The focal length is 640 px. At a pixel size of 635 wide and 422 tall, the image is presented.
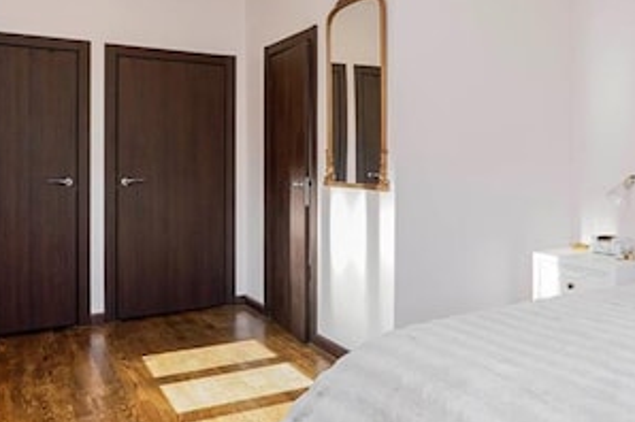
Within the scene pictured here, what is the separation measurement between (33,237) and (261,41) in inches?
76.9

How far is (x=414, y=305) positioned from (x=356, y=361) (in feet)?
4.77

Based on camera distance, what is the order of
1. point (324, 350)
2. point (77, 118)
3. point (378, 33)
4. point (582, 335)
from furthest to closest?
point (77, 118)
point (324, 350)
point (378, 33)
point (582, 335)

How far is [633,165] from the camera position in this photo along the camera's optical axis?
3148 mm

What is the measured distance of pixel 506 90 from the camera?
10.9ft

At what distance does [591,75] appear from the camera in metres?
3.38

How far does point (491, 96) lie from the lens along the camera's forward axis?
3.29 m

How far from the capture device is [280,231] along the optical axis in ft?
14.6

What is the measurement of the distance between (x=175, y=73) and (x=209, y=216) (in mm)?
1069

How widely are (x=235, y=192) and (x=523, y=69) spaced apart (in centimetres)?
252

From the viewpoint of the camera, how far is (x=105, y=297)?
4.78m

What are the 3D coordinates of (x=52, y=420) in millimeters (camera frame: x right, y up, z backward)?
(-1064, -863, -3044)

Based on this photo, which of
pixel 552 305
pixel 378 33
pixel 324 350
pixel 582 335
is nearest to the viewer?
pixel 582 335

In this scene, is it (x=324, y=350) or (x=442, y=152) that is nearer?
(x=442, y=152)

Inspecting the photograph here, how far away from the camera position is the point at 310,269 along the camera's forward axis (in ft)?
12.9

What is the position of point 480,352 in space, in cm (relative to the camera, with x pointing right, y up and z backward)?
(41, -35, -156)

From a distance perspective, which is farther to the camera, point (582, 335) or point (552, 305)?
point (552, 305)

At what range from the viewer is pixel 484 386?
4.49 feet

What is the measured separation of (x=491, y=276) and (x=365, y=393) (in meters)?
1.88

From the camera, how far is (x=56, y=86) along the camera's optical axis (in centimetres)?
457

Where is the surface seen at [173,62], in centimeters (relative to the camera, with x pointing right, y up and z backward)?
(-99, 108, -483)

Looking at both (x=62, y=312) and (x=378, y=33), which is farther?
(x=62, y=312)

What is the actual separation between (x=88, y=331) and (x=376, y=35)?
2.79 meters
